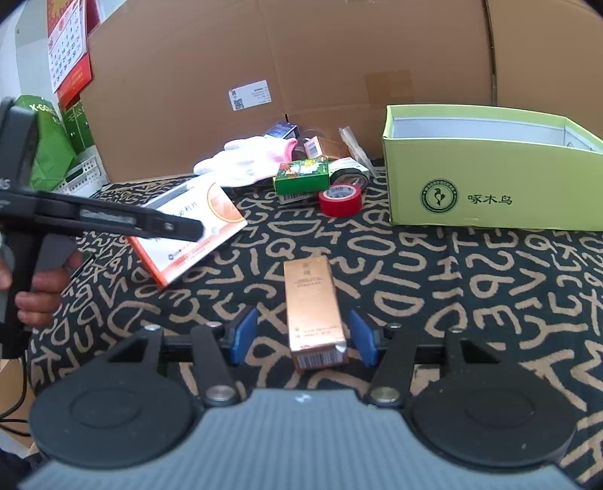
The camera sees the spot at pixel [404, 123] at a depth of 13.1in.
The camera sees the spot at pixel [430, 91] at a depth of 13.0in.
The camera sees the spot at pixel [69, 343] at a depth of 7.3in.
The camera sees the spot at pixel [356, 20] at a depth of 11.9in.
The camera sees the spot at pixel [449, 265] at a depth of 7.8in.
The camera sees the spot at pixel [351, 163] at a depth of 14.5in.
